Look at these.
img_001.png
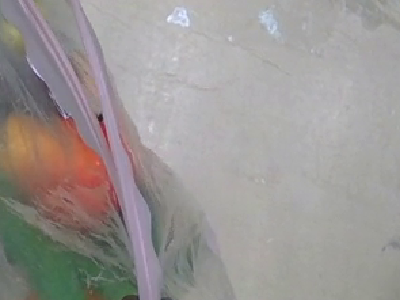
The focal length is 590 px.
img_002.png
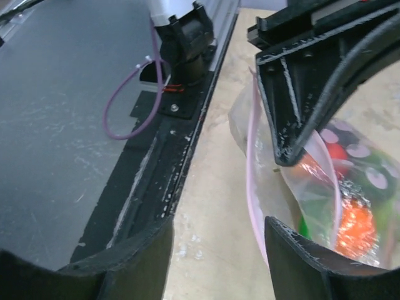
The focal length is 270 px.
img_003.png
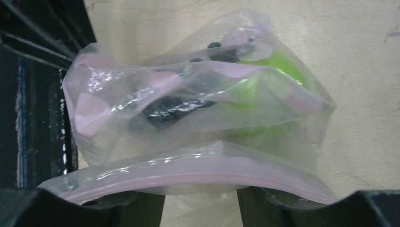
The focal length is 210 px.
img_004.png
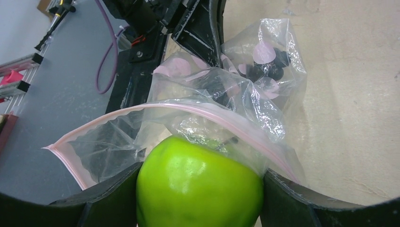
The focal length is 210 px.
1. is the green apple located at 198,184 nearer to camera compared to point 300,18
yes
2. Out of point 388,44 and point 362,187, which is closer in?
point 362,187
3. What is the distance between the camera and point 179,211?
0.098 meters
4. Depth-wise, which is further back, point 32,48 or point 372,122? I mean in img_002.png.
point 32,48
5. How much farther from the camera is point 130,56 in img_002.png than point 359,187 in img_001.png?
0.164 meters
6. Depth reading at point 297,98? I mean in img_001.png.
0.455 meters
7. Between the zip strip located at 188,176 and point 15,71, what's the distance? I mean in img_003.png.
0.328 meters
